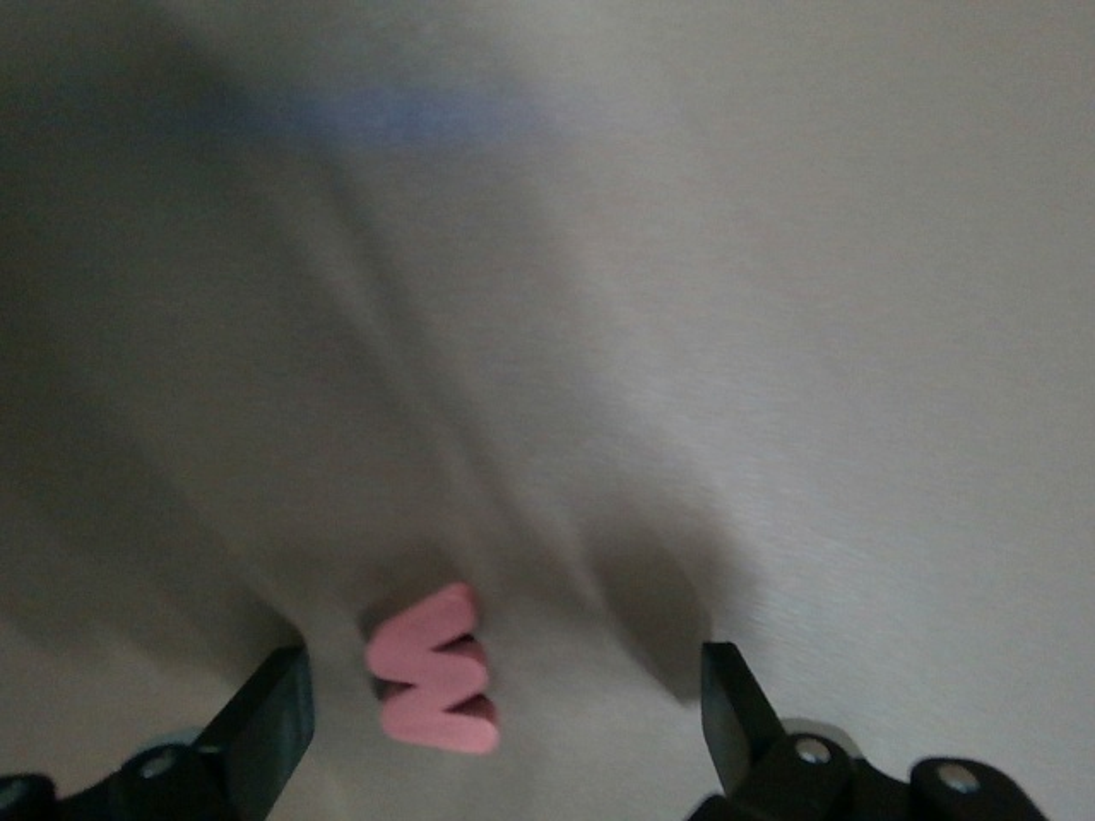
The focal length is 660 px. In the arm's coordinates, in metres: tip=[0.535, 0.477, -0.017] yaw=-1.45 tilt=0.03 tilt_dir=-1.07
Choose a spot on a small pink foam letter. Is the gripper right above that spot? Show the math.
Small pink foam letter: at (435, 671)
Going straight down, the gripper lands at: (507, 654)
Error right in the picture: about -0.014 m
Error up in the picture: about 0.006 m, ignoring height (the point only appears below the landing spot because of the viewpoint)
Picture right, in the arm's axes = (cos(yaw), sin(yaw)) = (cos(-1.45), sin(-1.45)) = (0.121, -0.993)
Picture up, in the arm's axes = (-sin(yaw), cos(yaw)) = (0.993, 0.121)
Move = error right * picture right + error up * picture up = -0.014 * (0.121, -0.993) + 0.006 * (0.993, 0.121) = (0.004, 0.015) m
Target = tip + move = (0.535, 0.477) + (0.004, 0.015) = (0.539, 0.492) m
Distance to move = sqrt(0.004^2 + 0.015^2) = 0.016 m
Lined up (within 0.02 m)? 0.016 < 0.02, so yes
